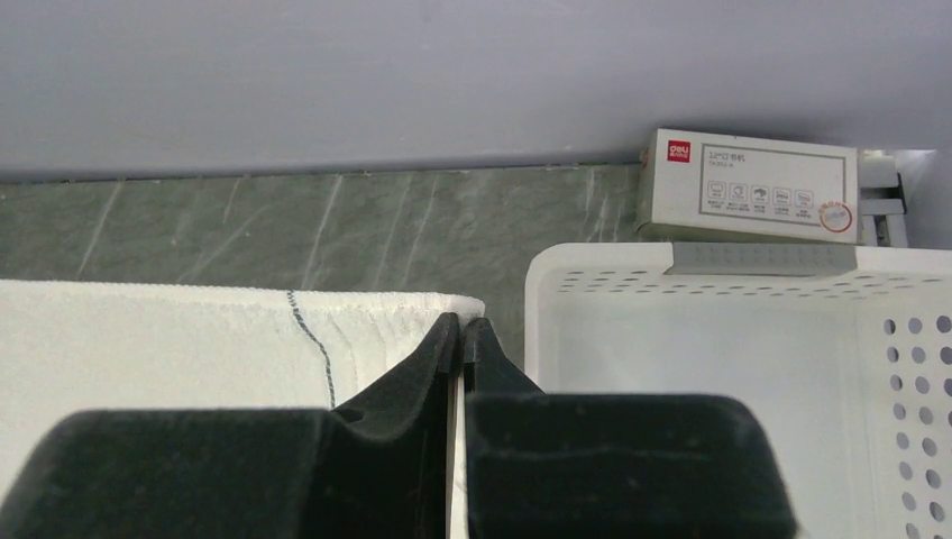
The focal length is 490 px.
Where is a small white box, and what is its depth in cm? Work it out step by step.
Position in the image: (732, 188)
Opposite edges: (640, 183), (857, 196)
Span in pixels = sqrt((857 - 640)**2 + (196 - 183)**2) = 217 px
Actual span ~ 11.6 cm
Depth = focal length * actual span / span in pixels = 490 * 11.6 / 217 = 26.2 cm
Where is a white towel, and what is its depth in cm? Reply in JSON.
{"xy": [107, 345], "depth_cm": 20.6}
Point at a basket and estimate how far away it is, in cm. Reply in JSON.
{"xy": [795, 328], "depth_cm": 28.2}
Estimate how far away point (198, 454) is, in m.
0.032
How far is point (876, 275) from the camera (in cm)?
21.8
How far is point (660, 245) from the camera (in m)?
0.216
